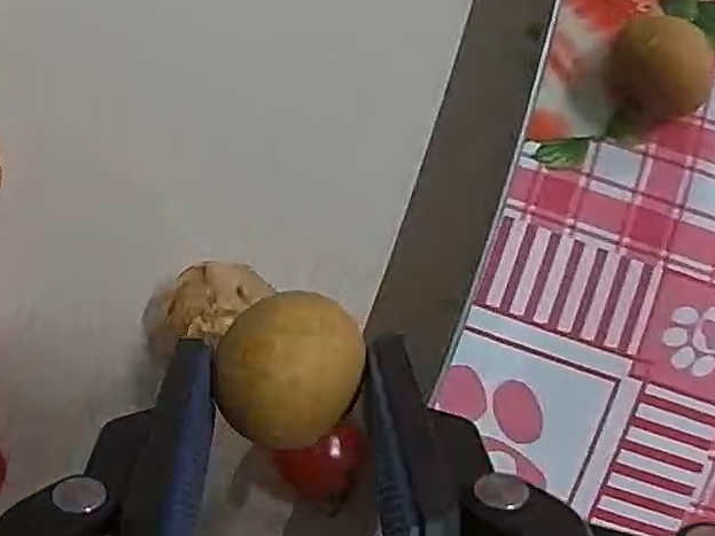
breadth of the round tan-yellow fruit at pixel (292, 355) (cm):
2.3
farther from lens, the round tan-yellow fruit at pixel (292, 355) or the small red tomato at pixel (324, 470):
small red tomato
